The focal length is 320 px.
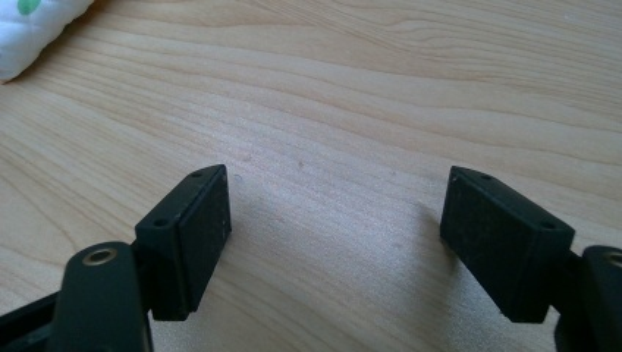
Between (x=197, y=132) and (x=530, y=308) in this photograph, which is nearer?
(x=530, y=308)

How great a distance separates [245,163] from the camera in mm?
117

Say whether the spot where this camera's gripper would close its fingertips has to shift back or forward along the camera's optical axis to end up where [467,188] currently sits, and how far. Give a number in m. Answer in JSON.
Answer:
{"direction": "back", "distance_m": 0.033}

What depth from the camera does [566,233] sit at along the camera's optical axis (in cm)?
5.8

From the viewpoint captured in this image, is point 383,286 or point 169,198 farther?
point 383,286

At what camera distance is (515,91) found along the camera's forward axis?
0.132 metres

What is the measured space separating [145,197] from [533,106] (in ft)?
0.502

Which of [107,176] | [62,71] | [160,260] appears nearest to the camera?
[160,260]

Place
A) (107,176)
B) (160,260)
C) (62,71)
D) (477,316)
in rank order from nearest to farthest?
(160,260)
(477,316)
(107,176)
(62,71)

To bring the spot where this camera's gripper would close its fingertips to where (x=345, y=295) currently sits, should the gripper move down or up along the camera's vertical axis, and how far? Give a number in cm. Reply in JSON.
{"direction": "down", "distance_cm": 3.0}

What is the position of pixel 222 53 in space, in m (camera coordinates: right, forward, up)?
(-0.040, 0.143, 0.055)

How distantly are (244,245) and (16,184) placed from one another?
0.086 m

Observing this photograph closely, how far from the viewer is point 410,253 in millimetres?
102

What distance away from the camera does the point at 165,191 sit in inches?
4.38

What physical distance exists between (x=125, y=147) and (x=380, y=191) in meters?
0.096

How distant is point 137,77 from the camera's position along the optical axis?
5.36 inches

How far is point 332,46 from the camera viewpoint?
0.145 m

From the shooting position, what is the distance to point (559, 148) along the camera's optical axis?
0.119m

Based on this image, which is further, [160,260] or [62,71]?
[62,71]

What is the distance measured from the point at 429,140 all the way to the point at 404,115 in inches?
0.56

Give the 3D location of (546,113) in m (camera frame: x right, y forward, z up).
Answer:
(0.095, 0.127, 0.025)

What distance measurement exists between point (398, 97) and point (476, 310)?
0.082 metres

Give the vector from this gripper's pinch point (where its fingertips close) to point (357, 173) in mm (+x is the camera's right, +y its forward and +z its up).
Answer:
(8, 2, 7)

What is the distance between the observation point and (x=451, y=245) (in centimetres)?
9.8

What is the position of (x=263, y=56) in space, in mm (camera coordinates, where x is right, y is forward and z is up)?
(-21, 142, 53)

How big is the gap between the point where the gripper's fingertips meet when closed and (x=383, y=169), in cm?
2.0

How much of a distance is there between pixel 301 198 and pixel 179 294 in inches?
2.13
